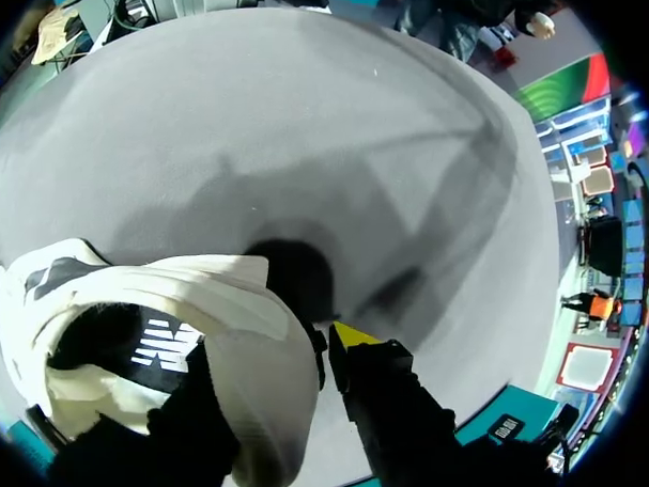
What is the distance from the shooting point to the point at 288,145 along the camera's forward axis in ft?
0.507

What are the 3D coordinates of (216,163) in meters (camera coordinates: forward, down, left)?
(0.139, -0.056, 0.075)

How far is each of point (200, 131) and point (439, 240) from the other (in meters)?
0.224

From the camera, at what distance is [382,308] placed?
0.565ft

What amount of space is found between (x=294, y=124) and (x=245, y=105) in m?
0.043

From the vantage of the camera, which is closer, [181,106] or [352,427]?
[181,106]

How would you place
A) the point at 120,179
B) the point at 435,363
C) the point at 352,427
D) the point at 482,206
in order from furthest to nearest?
the point at 482,206 > the point at 435,363 > the point at 352,427 > the point at 120,179

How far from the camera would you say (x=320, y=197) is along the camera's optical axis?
0.160 meters

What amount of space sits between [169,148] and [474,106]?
39.1 cm

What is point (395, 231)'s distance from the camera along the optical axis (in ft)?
0.585

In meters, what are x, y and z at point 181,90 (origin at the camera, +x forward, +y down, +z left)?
(0.129, -0.130, 0.118)

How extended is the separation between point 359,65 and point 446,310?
0.264 metres

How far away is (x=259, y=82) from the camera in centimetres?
14.9

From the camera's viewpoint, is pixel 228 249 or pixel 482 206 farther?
pixel 482 206

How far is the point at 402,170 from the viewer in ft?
0.604

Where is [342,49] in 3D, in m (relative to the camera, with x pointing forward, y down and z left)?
(0.176, -0.207, -0.024)

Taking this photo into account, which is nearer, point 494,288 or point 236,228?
point 236,228

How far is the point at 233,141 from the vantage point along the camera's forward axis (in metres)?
0.143

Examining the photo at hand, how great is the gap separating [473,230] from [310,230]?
184mm

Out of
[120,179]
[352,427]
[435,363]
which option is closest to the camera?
[120,179]

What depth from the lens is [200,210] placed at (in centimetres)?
13.5

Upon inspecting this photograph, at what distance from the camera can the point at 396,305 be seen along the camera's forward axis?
0.578 feet

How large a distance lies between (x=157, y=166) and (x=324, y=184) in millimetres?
127
